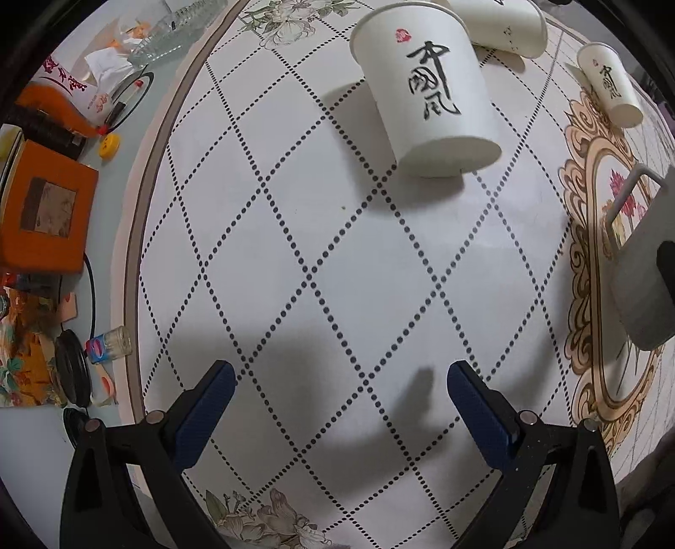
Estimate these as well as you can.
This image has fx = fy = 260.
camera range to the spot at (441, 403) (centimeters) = 12.4
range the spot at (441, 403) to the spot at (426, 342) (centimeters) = 3.7
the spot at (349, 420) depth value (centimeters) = 13.0
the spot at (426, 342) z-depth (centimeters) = 12.7
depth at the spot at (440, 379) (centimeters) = 12.5
